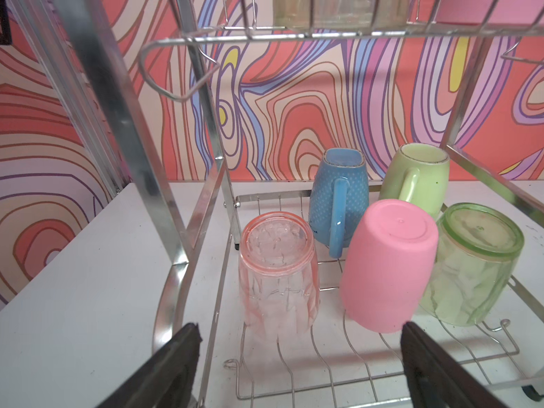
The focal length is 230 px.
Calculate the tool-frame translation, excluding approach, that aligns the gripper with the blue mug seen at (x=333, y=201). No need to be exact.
The sideways and vertical offset from the gripper's axis to the blue mug seen at (x=333, y=201) is 2 inches to the right and 1 inch down.
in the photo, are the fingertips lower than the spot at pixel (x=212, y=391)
No.
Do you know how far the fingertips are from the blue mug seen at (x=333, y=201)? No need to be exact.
The blue mug seen at (x=333, y=201) is 7 inches away.
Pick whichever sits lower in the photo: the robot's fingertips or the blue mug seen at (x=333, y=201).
In the photo, the robot's fingertips appear lower than the blue mug seen at (x=333, y=201).
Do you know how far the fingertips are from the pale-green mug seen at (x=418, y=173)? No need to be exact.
The pale-green mug seen at (x=418, y=173) is 10 inches away.
